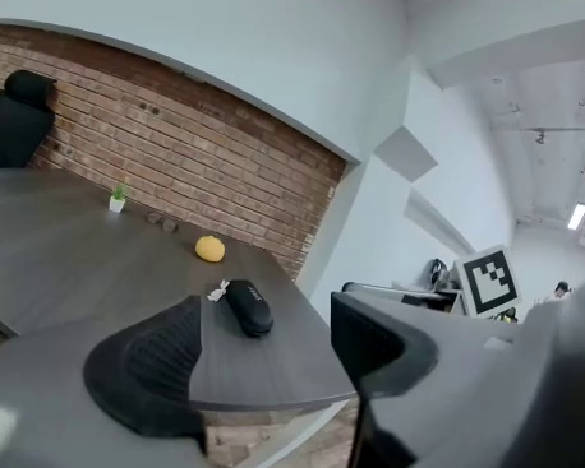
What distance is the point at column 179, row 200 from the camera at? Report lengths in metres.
Approximately 0.815 m.

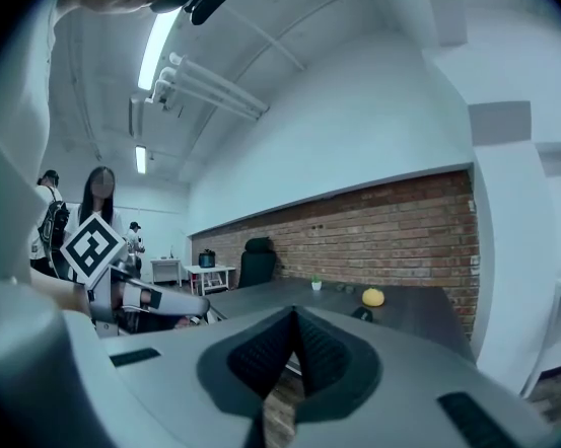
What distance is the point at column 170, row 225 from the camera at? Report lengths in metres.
Approximately 4.004 m.

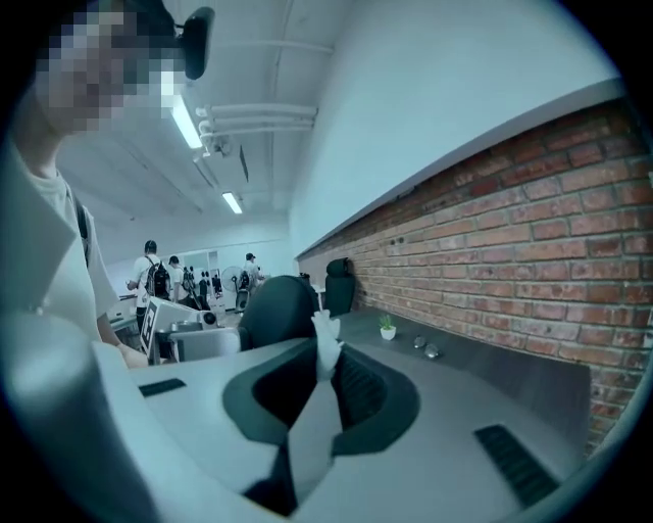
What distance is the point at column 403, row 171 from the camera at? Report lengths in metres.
Approximately 0.538 m.

